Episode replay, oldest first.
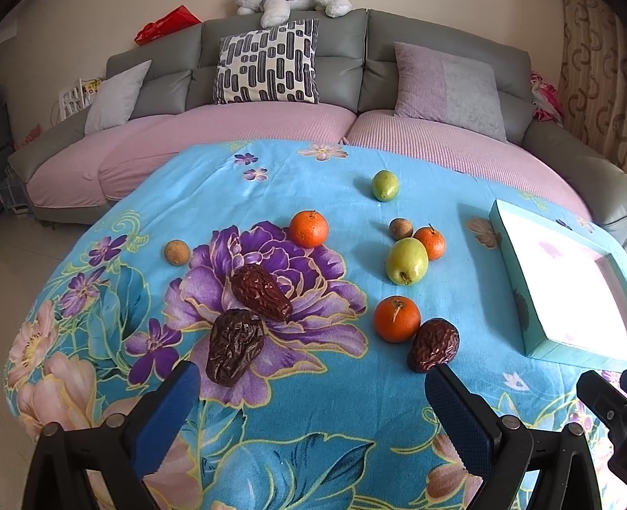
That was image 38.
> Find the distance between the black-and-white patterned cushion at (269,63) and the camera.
approx. 754 millimetres
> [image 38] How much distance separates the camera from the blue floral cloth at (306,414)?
approx. 143 millimetres
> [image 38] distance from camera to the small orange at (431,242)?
approx. 243 millimetres
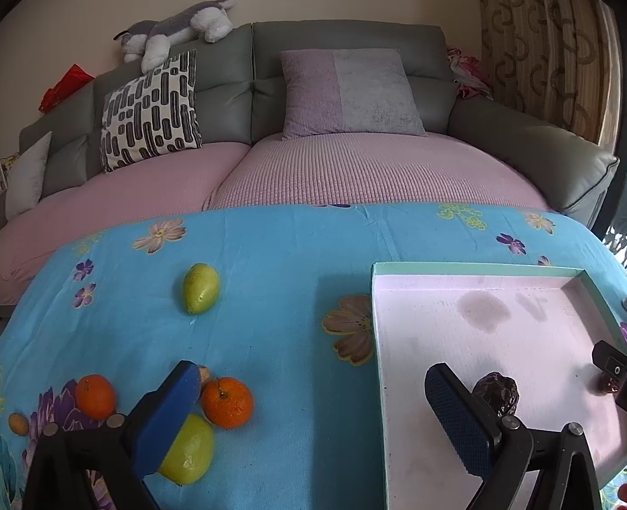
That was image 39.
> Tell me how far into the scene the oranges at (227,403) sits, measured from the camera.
approx. 141 millimetres
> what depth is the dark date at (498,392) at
approx. 123 millimetres
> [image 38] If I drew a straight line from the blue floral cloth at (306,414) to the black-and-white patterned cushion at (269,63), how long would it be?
approx. 987 millimetres
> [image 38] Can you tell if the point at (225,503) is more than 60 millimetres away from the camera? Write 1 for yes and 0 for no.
1
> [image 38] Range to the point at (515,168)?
approx. 507 millimetres
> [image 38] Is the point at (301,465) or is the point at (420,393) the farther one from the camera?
the point at (420,393)
